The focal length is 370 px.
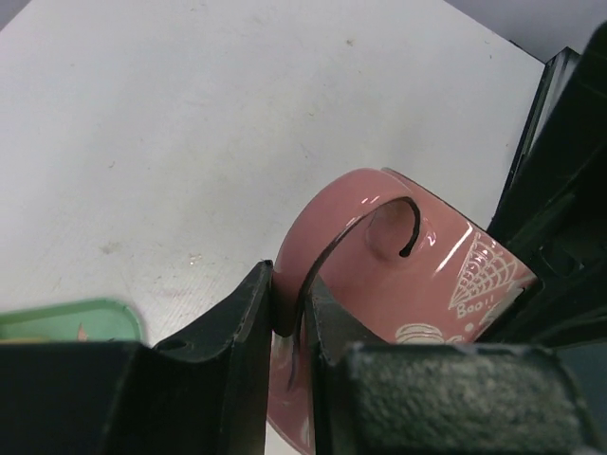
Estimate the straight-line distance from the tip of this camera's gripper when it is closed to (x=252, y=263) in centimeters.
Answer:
32.0

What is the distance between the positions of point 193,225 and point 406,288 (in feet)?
1.20

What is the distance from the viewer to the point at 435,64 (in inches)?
23.45

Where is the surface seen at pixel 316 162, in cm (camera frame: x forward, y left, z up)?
(51.2, -2.0, 9.5)

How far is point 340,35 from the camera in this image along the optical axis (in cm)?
56.7

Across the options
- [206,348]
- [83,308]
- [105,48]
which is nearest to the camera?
[206,348]

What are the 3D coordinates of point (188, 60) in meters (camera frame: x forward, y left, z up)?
(0.504, 0.154, 0.233)

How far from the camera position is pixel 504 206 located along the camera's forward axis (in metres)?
0.14

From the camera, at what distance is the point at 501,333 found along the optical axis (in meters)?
0.13

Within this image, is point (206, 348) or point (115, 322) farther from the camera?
point (115, 322)

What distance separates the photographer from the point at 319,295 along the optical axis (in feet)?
0.36

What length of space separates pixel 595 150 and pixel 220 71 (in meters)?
0.49

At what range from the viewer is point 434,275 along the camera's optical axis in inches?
5.26

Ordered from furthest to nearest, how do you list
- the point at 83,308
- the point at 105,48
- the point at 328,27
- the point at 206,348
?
the point at 328,27, the point at 105,48, the point at 83,308, the point at 206,348

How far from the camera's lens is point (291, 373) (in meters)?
0.14

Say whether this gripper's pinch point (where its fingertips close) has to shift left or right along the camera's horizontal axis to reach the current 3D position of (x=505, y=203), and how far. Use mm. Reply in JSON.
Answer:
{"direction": "right", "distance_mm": 80}

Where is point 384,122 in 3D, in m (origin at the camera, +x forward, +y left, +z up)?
(0.551, -0.123, 0.161)

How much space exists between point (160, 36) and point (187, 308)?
1.203ft

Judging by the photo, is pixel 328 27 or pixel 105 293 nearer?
pixel 105 293

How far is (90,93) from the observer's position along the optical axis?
0.47m

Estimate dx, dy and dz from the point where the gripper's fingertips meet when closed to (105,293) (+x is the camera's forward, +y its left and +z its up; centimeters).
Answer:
(27.0, 21.7, -5.3)

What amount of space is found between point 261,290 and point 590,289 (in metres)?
0.10

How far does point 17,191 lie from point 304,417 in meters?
0.45

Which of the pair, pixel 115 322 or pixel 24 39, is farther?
pixel 24 39

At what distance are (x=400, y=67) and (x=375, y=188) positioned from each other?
1.775ft

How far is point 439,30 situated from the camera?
2.013ft

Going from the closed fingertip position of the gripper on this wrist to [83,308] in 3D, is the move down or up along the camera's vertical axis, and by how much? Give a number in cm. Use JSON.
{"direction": "down", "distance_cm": 6.7}
